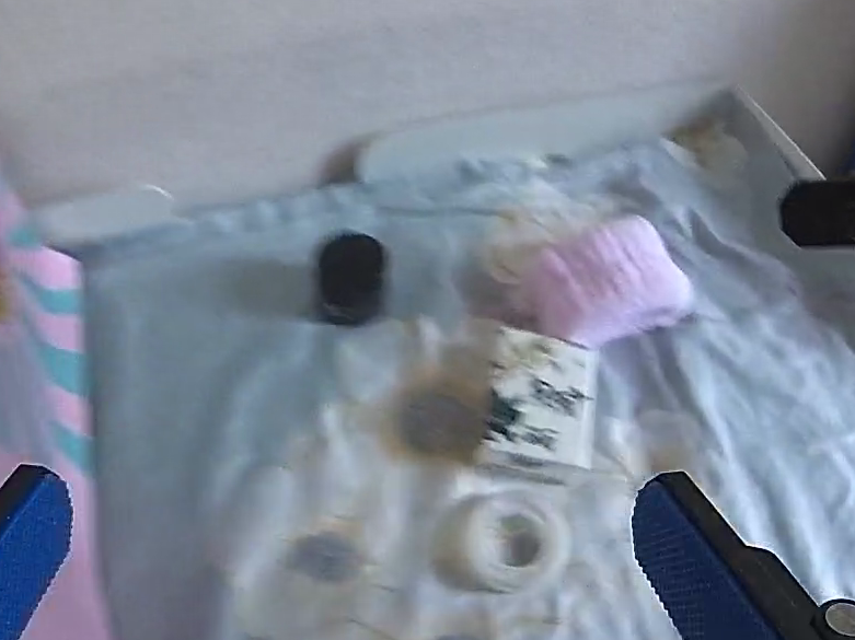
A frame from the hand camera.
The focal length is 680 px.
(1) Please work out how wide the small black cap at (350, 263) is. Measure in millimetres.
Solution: Around 31 mm
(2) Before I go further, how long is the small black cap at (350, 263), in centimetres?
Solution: Around 4.3 cm
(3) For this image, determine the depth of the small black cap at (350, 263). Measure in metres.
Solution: Around 0.309 m
